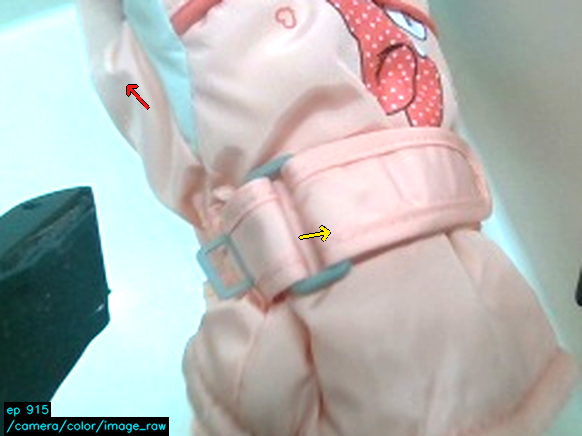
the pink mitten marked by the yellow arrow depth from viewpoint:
9 cm
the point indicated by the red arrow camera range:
11 cm
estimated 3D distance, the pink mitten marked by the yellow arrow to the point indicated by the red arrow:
6 cm
